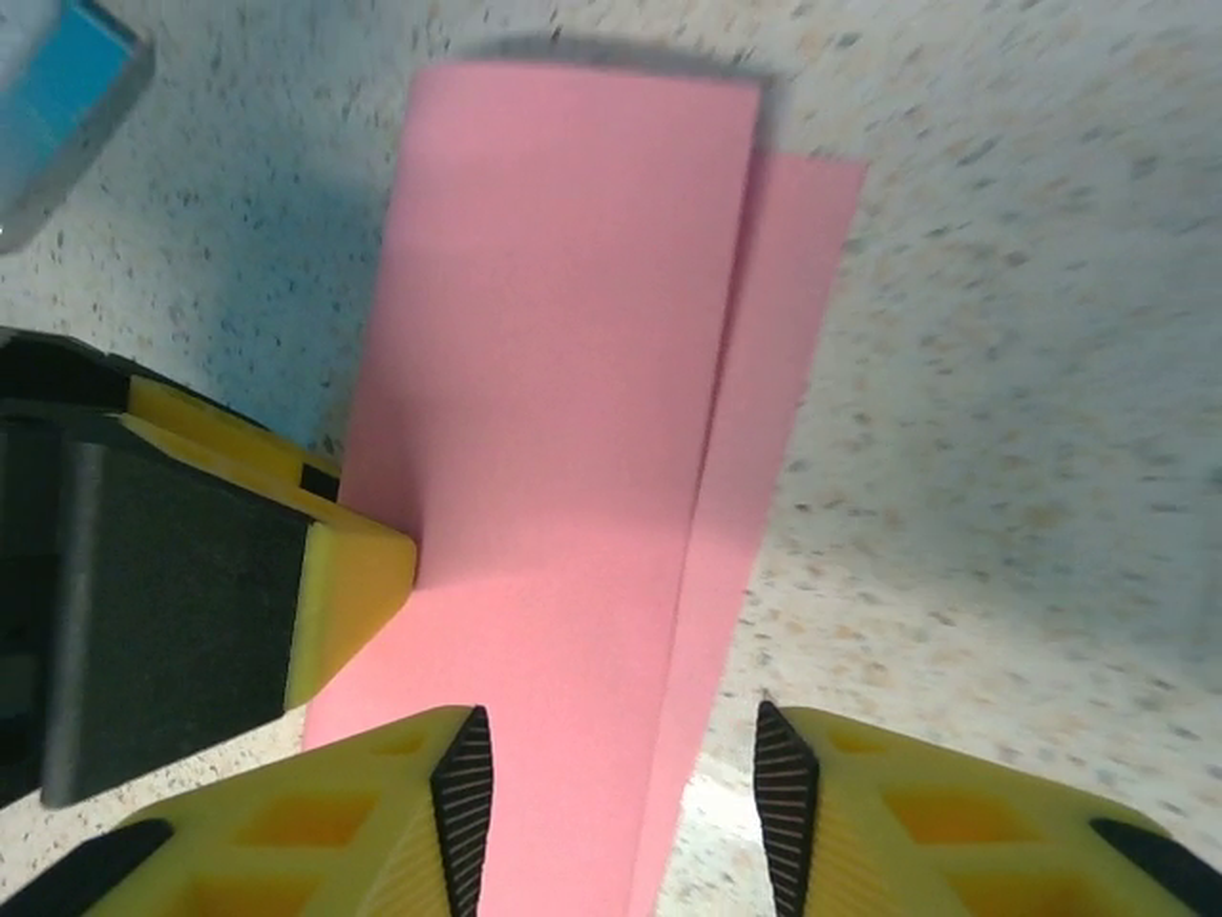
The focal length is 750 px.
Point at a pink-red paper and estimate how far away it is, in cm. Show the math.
Position in the image: (604, 285)
Endpoints: (348, 450), (763, 528)
Size in pixels = sqrt((763 - 348)^2 + (528 - 450)^2) = 422 px
Real size ≈ 9.7 cm
Distance = focal length * real size / size in pixels = 750 * 9.7 / 422 = 17.2 cm
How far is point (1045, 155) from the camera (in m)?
0.128
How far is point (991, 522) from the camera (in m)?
0.133
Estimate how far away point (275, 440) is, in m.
0.179
